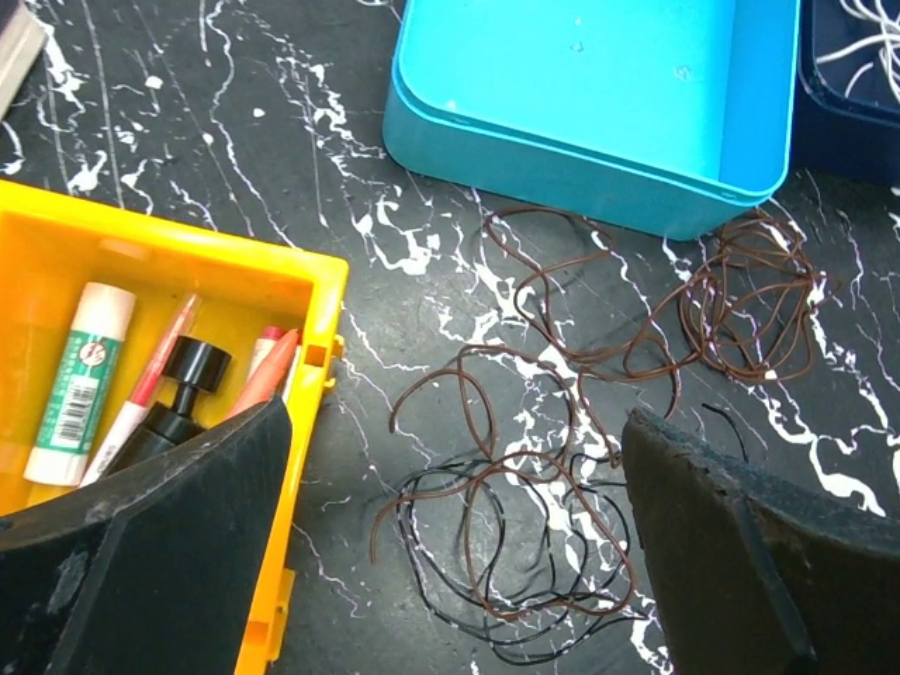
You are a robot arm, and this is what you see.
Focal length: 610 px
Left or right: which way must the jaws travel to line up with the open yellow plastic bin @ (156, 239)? left
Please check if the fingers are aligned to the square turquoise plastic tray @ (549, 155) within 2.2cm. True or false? false
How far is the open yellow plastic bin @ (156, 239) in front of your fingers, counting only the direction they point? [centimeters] 7.0cm
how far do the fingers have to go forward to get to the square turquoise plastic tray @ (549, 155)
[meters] 0.151m
